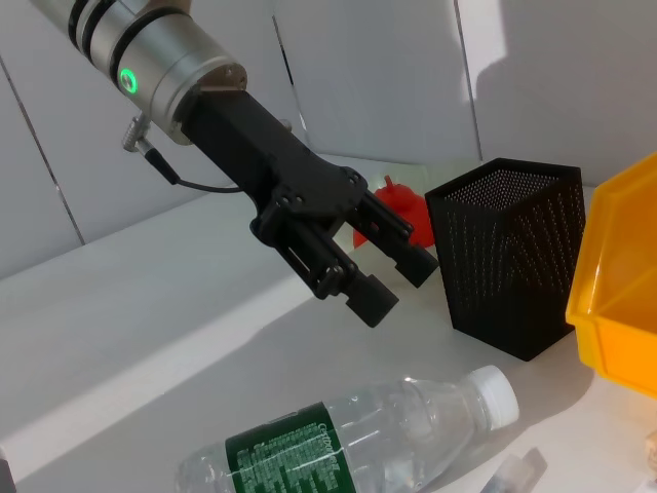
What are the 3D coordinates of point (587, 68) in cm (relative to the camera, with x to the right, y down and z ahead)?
(23.9, -17.0, 59.5)

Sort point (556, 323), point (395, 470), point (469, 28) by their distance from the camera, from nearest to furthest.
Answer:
point (395, 470) → point (556, 323) → point (469, 28)

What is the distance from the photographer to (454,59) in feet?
2.39

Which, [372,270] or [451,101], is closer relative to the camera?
[372,270]

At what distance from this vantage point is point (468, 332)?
0.45m

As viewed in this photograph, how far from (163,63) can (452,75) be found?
0.47 meters

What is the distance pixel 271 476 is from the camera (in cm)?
29.6

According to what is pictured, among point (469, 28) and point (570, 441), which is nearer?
point (570, 441)

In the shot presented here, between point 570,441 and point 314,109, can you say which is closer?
point 570,441

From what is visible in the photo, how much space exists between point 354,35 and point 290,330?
0.50 meters

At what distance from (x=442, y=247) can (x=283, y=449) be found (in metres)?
0.19

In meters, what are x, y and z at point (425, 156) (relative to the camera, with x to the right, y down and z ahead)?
(0.122, -0.124, 0.845)

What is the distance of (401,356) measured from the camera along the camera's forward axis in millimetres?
447

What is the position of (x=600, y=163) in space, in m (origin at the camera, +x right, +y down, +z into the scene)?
(0.265, -0.084, 0.628)

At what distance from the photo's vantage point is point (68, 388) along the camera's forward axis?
20.84 inches

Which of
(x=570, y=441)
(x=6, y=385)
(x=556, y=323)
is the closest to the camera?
(x=570, y=441)

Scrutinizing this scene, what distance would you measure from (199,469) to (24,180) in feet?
2.24

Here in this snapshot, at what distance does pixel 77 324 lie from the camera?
25.56 inches

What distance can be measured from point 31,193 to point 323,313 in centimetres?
53.7

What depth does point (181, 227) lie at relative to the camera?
86.7 cm

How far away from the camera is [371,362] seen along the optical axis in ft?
1.48

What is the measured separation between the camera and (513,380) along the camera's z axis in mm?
394

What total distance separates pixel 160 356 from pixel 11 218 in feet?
1.47
